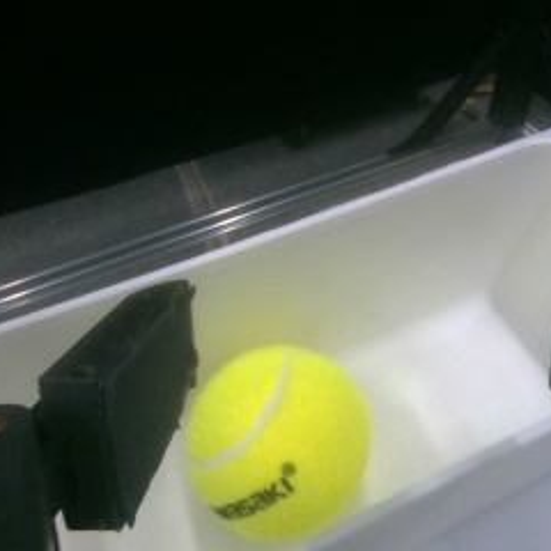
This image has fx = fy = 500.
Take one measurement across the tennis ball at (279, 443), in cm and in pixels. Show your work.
Actual size ≈ 6.2 cm
Edges: (187, 443), (370, 443)
Size in pixels = 370 - 187 = 183 px
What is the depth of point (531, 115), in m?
1.451
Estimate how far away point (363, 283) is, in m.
0.203
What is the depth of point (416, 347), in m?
0.242
